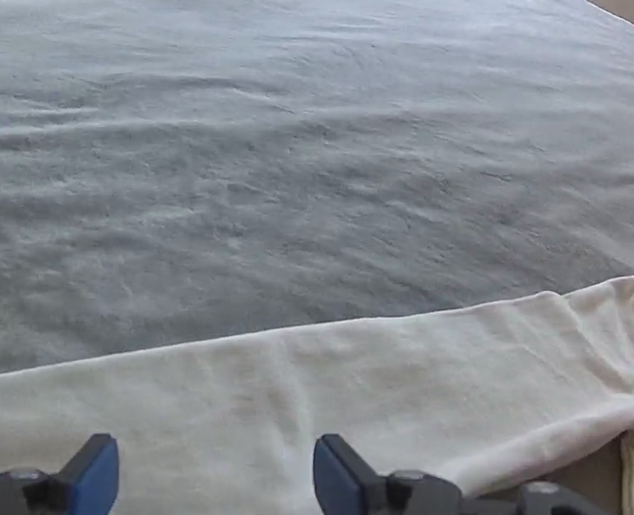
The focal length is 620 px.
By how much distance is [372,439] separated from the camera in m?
0.238

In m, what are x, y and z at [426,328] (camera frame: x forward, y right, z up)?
(0.294, 0.053, -0.034)

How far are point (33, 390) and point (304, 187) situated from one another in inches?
7.97

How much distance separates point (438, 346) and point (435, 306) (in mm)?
28

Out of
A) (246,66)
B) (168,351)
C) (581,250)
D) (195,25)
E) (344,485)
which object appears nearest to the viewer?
(344,485)

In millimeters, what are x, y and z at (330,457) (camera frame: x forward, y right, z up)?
(127, 4, -43)

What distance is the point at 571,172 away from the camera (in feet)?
1.564

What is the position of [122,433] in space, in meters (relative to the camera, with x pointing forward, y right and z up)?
(0.208, -0.069, -0.064)

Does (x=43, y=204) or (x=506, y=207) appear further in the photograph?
(x=506, y=207)

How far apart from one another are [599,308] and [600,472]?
124 mm

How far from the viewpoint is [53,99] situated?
1.245ft

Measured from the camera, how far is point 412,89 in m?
0.514

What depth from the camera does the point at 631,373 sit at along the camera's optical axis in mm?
304

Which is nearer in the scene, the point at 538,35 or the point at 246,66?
the point at 246,66

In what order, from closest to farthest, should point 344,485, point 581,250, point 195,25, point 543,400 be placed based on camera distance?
point 344,485 → point 543,400 → point 581,250 → point 195,25

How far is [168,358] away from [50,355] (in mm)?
48

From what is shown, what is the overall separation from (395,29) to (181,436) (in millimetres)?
543

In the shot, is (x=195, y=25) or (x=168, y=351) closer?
(x=168, y=351)

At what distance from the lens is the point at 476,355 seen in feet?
0.951

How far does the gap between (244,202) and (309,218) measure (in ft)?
0.121

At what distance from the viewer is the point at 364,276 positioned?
1.019 feet

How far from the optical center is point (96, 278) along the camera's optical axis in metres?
0.265

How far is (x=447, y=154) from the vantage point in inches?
17.08
